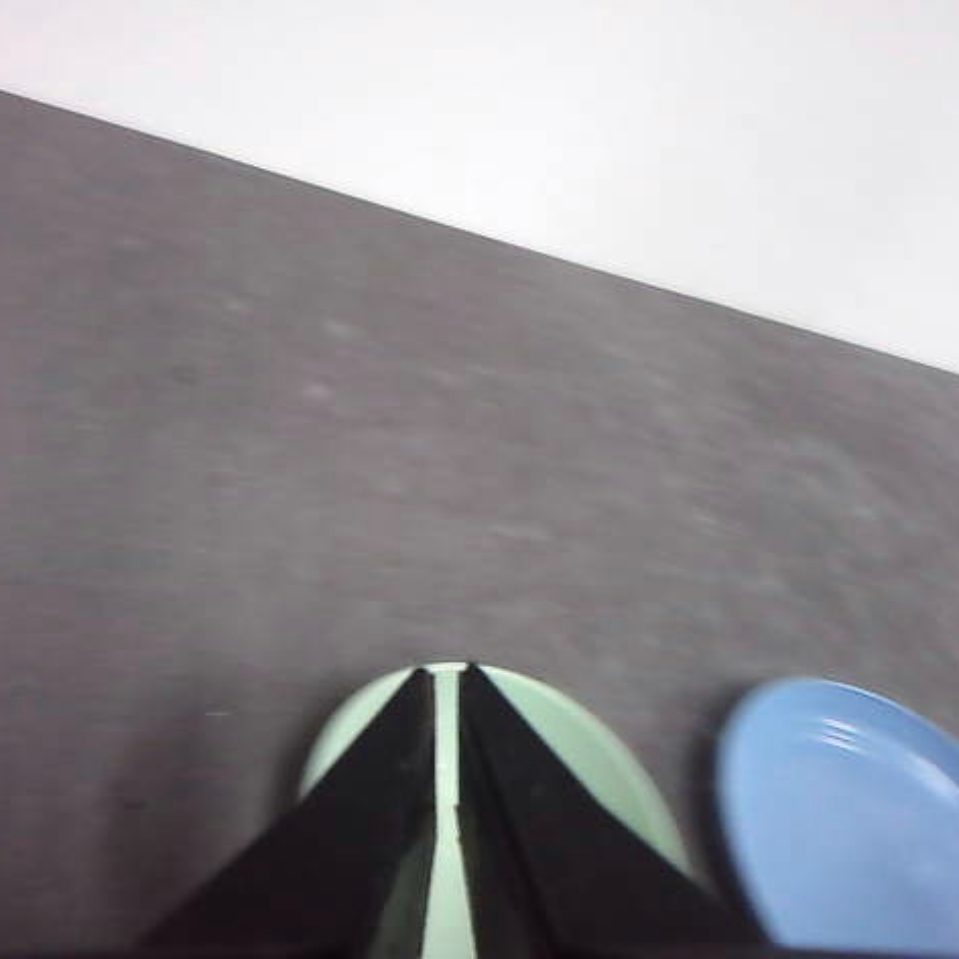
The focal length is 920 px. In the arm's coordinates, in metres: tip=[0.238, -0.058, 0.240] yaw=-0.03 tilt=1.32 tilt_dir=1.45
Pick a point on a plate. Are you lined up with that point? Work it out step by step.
Plate: at (882, 815)
Going straight down, the gripper lands: below the image
Error right in the image ≈ 0.305 m
Error up in the image ≈ 0.187 m
Image right, in the arm's axes = (cos(yaw), sin(yaw)) = (cos(-0.03), sin(-0.03)) = (1.000, -0.030)
Image up, in the arm's axes = (-sin(yaw), cos(yaw)) = (0.030, 1.000)
Move = error right × image right + error up × image up = 0.305 × (1.000, -0.030) + 0.187 × (0.030, 1.000) = (0.311, 0.178) m
New position = tip + move = (0.238, -0.058) + (0.311, 0.178) = (0.549, 0.120) m
Distance to move = √(0.311² + 0.178²) = 0.358 m
Lined up (within 0.02 m)? 0.358 ≥ 0.02, so no
